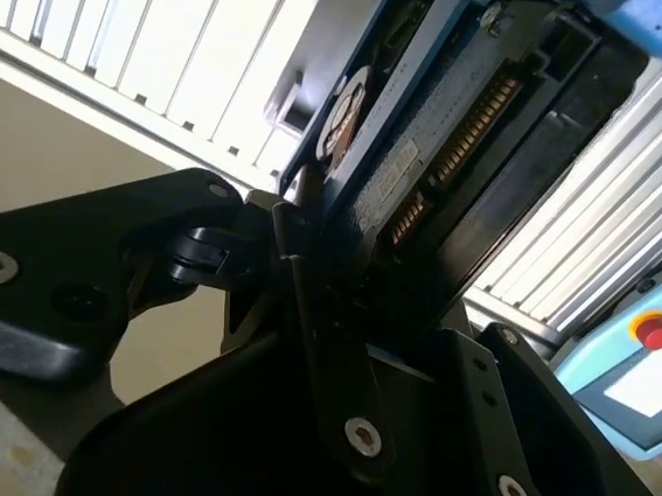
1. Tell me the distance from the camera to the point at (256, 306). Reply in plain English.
4.0 in from the camera.
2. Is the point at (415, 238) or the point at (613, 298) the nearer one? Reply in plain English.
Closer: the point at (415, 238)
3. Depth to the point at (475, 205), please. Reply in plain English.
Roughly 3.7 in.
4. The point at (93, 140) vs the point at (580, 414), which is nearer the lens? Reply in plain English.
Pretty sure it's the point at (580, 414).
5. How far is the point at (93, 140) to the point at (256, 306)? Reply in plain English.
Around 13.4 in, point to point.
